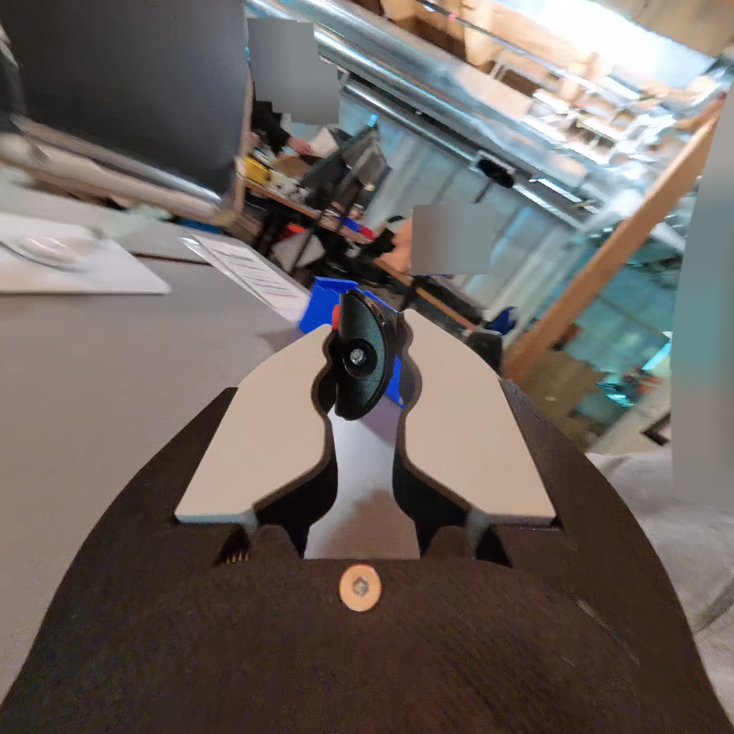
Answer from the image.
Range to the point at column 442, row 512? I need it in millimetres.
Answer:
Depth: 69 mm.
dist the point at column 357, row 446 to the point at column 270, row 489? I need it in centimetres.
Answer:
Somewhere around 39.2 cm.
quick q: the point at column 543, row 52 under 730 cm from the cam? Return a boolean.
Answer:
True
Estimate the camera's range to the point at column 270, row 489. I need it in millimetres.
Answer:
The depth is 69 mm.
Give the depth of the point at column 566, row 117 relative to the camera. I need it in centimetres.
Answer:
Roughly 388.2 cm from the viewpoint.
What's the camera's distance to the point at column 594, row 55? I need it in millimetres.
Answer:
Somewhere near 3147 mm.
